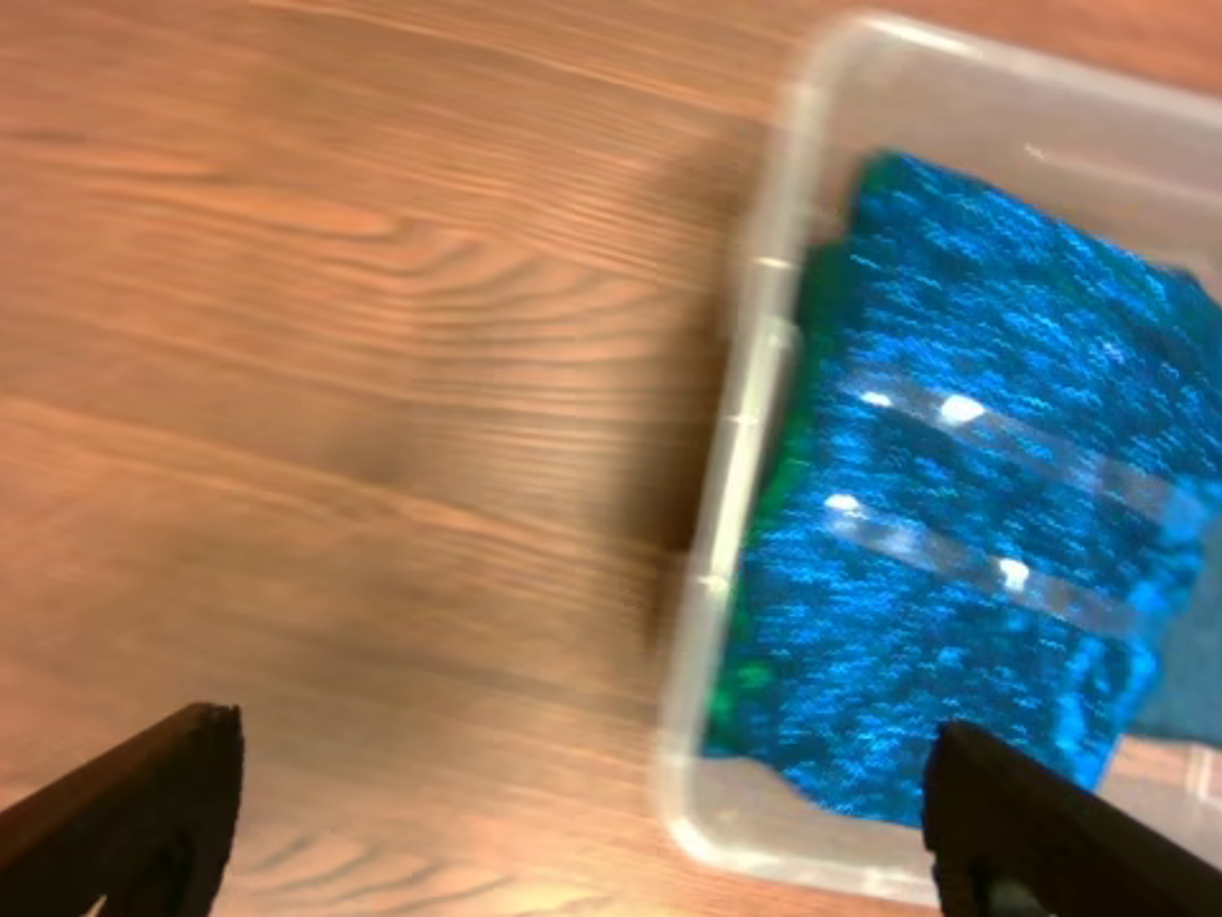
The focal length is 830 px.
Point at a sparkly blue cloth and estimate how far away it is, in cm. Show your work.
Pixel: (1014, 457)
Endpoints: (836, 809), (1092, 240)
Size in the image = √((1092 - 836)² + (809 - 240)²) = 624 px
Physical size ≈ 22.0 cm
Distance from the camera = focal length × physical size / size in the image = 830 × 22.0 / 624 = 29.3 cm
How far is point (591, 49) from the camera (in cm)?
39.3
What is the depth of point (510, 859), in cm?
38.1
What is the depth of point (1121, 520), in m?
0.276
